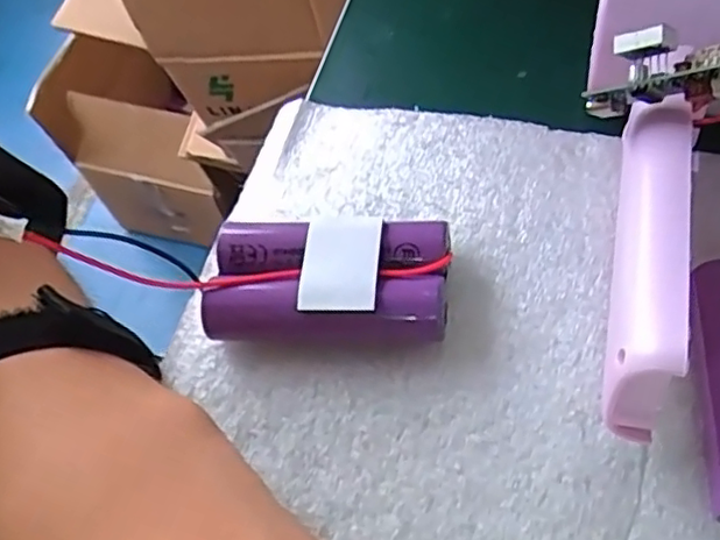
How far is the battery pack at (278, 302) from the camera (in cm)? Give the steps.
Edges: (201, 292), (445, 291)
Real size ≈ 6.9 cm
Apparent size = sqrt((445 - 201)^2 + (292 - 291)^2) = 244 px
Focal length ≈ 710 px
Depth = focal length * real size / apparent size = 710 * 6.9 / 244 = 20.1 cm
